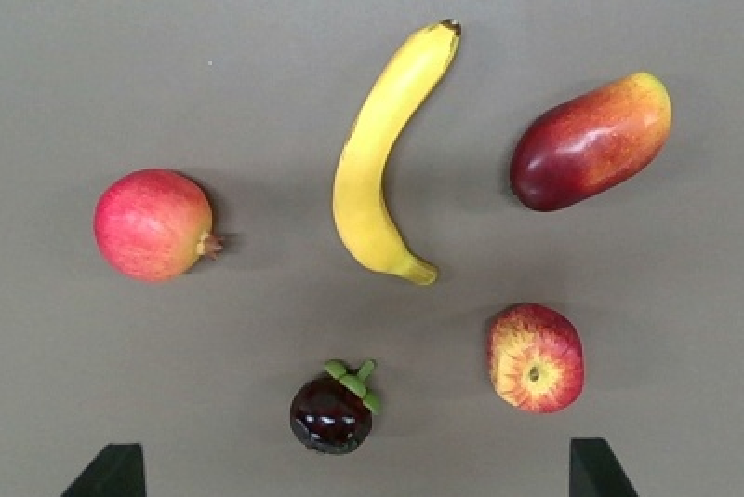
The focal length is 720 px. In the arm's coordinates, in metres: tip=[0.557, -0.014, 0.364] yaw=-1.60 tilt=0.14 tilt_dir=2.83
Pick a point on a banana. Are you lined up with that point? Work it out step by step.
Banana: pixel (378, 155)
Where the gripper would land: (413, 156)
Offset right in the image ≈ -0.023 m
Offset up in the image ≈ 0.006 m
Image right, in the arm's axes = (cos(yaw), sin(yaw)) = (cos(-1.60), sin(-1.60)) = (-0.029, -1.000)
Image up, in the arm's axes = (-sin(yaw), cos(yaw)) = (1.000, -0.029)
Move = offset right * image right + offset up * image up = -0.023 * (-0.029, -1.000) + 0.006 * (1.000, -0.029) = (0.007, 0.023) m
Target = tip + move = (0.557, -0.014) + (0.007, 0.023) = (0.564, 0.009) m
Length of the move = sqrt(0.007^2 + 0.023^2) = 0.024 m
Lined up (within 0.02 m)? 0.024 >= 0.02, so no
